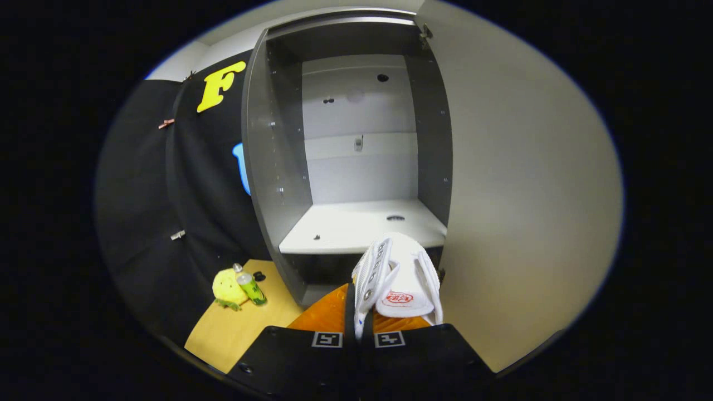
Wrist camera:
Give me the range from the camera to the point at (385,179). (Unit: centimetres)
56.3 cm

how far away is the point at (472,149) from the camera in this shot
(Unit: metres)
0.232 m

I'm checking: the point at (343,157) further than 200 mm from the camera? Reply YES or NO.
YES

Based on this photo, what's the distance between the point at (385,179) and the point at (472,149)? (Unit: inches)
13.6 in

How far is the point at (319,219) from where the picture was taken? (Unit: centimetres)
45.9 cm

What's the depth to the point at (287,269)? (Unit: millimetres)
353 mm

